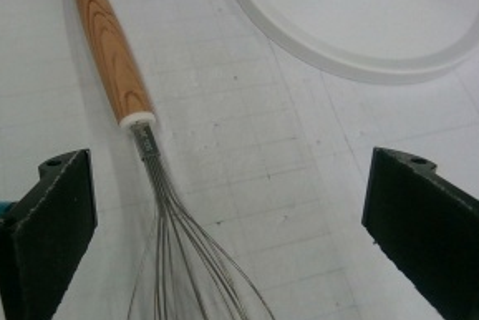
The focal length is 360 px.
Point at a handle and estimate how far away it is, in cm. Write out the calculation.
Pixel: (118, 68)
Endpoints: (93, 53), (124, 42)
Apparent span = √((124 - 93)² + (53 - 42)²) = 33 px
Physical span ≈ 1.9 cm
Depth = focal length · physical span / apparent span = 360 · 1.9 / 33 = 20.7 cm
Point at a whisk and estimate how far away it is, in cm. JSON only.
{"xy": [206, 305], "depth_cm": 17.5}
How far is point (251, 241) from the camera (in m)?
0.19
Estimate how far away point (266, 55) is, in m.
0.23
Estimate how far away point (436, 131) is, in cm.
22.7
